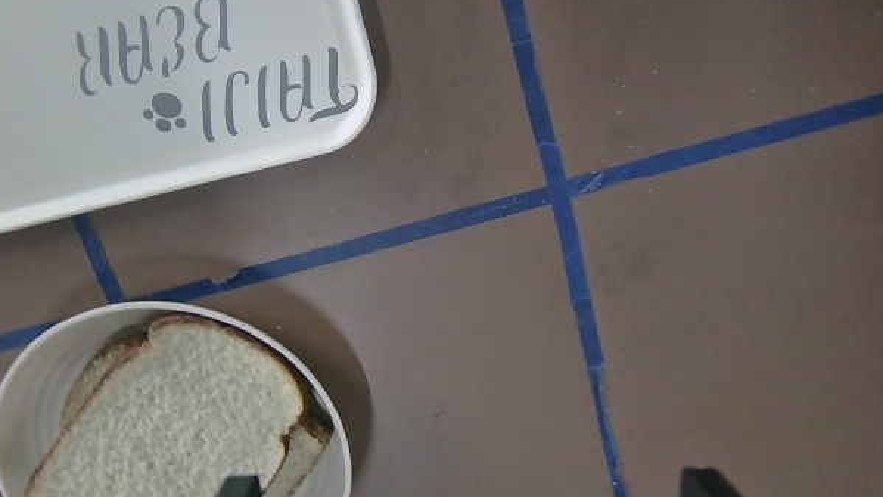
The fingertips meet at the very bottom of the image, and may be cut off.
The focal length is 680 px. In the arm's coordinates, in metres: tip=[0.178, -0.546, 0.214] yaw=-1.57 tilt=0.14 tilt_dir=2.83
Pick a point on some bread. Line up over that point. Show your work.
Bread: pixel (195, 406)
Where the gripper would land: (455, 263)
Offset right in the picture ~ -0.136 m
Offset up in the picture ~ -0.069 m
Picture right, in the arm's axes = (cos(yaw), sin(yaw)) = (cos(-1.57), sin(-1.57)) = (0.001, -1.000)
Picture up, in the arm's axes = (-sin(yaw), cos(yaw)) = (1.000, 0.001)
Move = offset right * picture right + offset up * picture up = -0.136 * (0.001, -1.000) + (-0.069) * (1.000, 0.001) = (-0.069, 0.136) m
Target = tip + move = (0.178, -0.546) + (-0.069, 0.136) = (0.109, -0.410) m
Length of the move = sqrt((-0.069)**2 + 0.136**2) = 0.153 m
Lined up before the move (within 0.02 m)? 0.153 >= 0.02, so no
